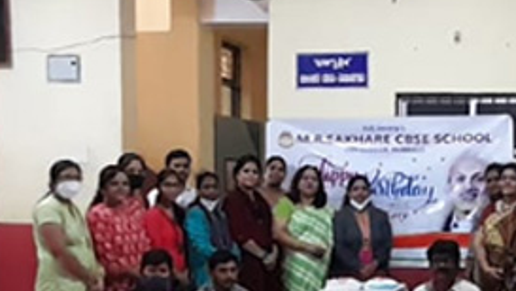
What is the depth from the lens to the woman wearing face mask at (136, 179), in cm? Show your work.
Edges: (123, 153), (148, 206)
Actual size across the line of sight ≈ 35.6 cm
Apparent size = sqrt((148 - 123)^2 + (206 - 153)^2) = 59 px
Focal length ≈ 930 px
Depth = focal length * actual size / apparent size = 930 * 35.6 / 59 = 561.2 cm
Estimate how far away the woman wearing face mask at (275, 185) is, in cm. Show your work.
Edges: (276, 155), (272, 208)
Actual size across the line of sight ≈ 36.1 cm
Apparent size = sqrt((276 - 272)^2 + (208 - 155)^2) = 53 px
Depth = focal length * actual size / apparent size = 930 * 36.1 / 53 = 633.5 cm
